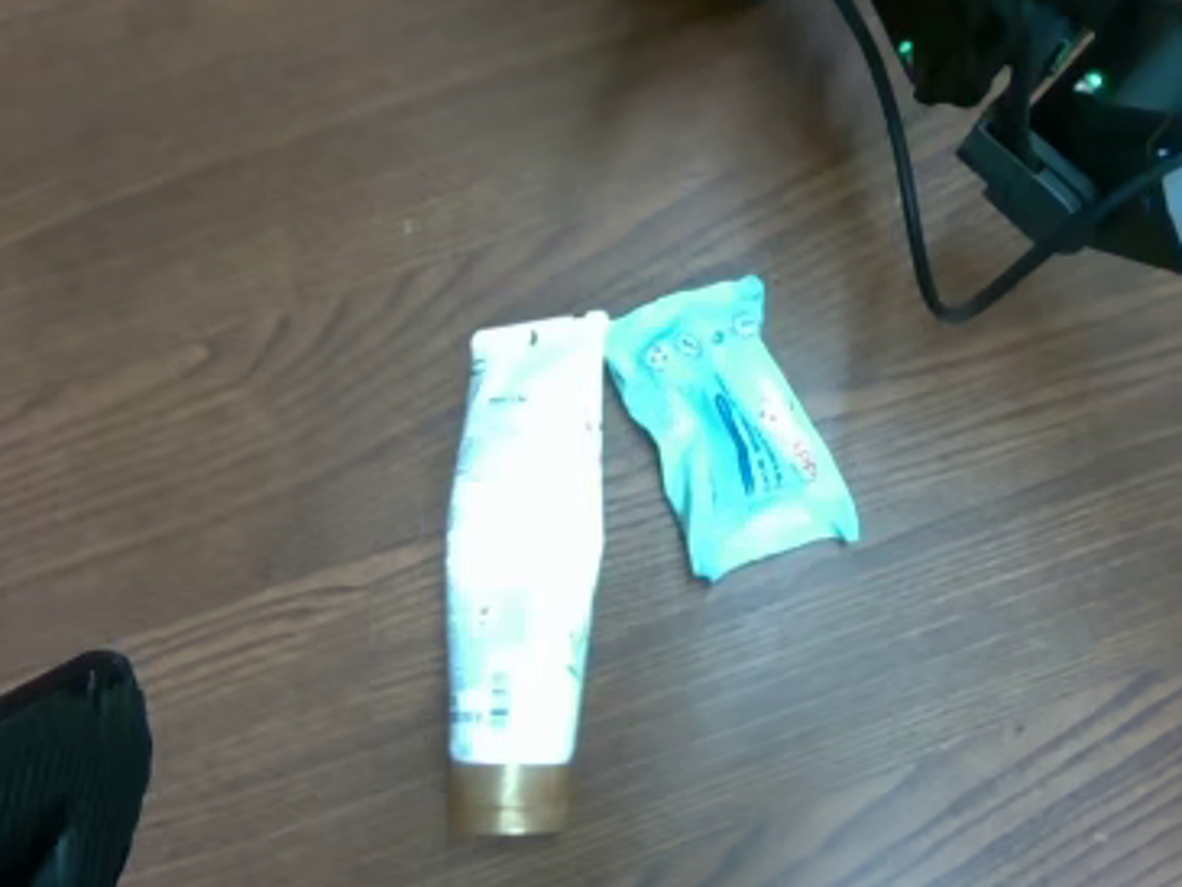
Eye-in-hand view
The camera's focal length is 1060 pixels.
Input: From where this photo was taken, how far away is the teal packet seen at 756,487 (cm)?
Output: 45.4cm
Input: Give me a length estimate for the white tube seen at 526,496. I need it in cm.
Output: 21.3cm
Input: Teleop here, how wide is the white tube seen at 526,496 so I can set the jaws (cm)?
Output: 6.2cm
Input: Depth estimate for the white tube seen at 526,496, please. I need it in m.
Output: 0.447m
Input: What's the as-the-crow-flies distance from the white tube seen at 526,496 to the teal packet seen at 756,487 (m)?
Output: 0.098m
